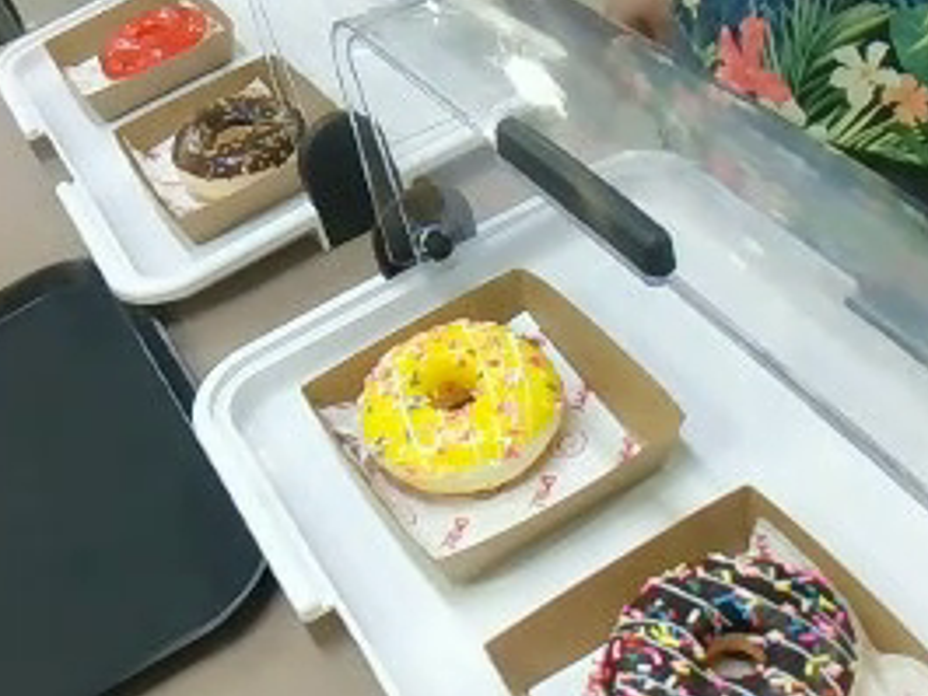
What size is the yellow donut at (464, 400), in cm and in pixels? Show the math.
True size ≈ 9.2 cm
Edges: (362, 407), (562, 407)
Apparent size = 562 − 362 = 200 px
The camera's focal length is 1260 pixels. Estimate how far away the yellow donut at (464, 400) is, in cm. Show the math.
Distance from the camera = focal length × true size ÷ apparent size = 1260 × 9.2 ÷ 200 = 58.0 cm
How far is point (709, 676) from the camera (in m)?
0.425
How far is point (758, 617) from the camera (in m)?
0.436
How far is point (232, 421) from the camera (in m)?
0.630
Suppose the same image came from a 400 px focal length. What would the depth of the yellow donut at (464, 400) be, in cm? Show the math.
Distance from the camera = focal length × true size ÷ apparent size = 400 × 9.2 ÷ 200 = 18.4 cm
